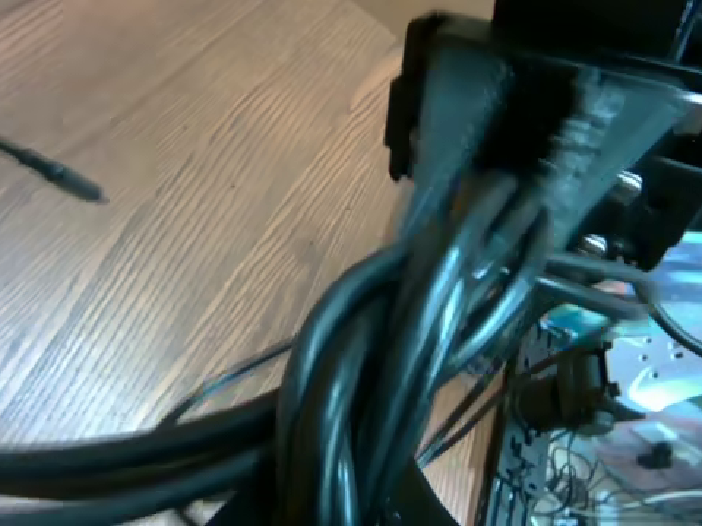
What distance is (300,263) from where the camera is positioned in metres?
0.565

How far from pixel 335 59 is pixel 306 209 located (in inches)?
12.12

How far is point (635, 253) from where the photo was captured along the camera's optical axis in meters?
0.159

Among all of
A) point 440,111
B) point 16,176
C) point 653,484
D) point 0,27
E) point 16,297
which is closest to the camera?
point 440,111

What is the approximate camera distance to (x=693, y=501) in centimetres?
163.6

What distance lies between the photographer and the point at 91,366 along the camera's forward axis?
416mm

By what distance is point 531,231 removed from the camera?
0.333ft

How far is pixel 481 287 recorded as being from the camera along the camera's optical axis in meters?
0.093

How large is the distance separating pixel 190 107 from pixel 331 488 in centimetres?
60.4

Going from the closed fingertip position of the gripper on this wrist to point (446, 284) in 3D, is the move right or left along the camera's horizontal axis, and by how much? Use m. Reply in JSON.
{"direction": "right", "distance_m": 0.019}

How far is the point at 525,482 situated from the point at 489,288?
21.42 inches

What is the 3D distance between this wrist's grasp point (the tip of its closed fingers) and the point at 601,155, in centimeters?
8.9

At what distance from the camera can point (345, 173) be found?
66.5 cm

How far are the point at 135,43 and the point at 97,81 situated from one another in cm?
8.7

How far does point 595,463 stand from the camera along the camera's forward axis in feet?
5.753

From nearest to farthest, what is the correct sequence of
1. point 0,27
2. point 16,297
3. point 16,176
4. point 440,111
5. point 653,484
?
point 440,111 < point 16,297 < point 16,176 < point 0,27 < point 653,484

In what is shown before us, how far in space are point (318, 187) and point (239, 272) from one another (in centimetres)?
17.2

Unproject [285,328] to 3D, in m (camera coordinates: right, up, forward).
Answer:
(-0.071, -0.071, 0.521)

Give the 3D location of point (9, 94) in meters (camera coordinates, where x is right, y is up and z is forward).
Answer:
(-0.358, 0.177, 0.489)

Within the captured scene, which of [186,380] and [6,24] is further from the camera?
[6,24]

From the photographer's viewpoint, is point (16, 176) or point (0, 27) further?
point (0, 27)

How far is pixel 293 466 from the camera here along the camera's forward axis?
67 mm

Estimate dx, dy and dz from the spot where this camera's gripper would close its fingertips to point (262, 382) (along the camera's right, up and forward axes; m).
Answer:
(-0.088, -0.087, 0.387)

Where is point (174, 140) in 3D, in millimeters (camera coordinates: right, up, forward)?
(-208, 144, 558)

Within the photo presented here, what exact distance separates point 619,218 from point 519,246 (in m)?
0.068

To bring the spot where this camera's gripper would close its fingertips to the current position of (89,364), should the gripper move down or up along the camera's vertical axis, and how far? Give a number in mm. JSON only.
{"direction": "down", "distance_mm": 56}

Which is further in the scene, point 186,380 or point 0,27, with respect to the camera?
point 0,27
